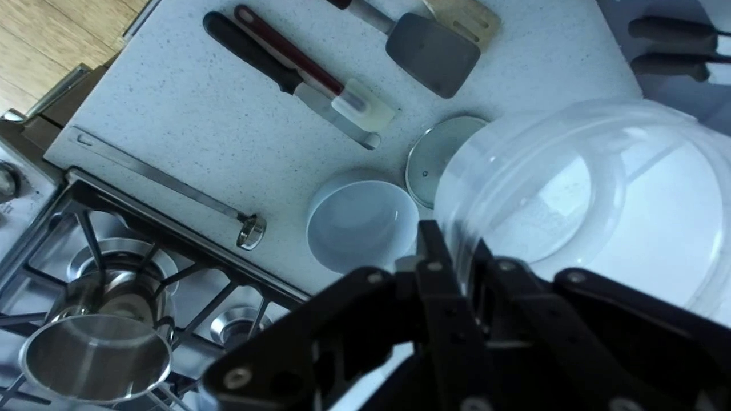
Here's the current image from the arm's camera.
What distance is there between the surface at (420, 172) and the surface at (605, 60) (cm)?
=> 34.3
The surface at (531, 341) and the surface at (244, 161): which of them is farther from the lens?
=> surface at (244, 161)
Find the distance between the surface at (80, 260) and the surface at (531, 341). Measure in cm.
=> 69.2
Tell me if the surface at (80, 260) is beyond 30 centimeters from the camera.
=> Yes.
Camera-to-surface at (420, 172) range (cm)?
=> 68.0
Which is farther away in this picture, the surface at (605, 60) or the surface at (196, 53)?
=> surface at (605, 60)
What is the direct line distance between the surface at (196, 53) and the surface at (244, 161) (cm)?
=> 15.6
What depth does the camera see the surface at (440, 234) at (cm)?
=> 15.4
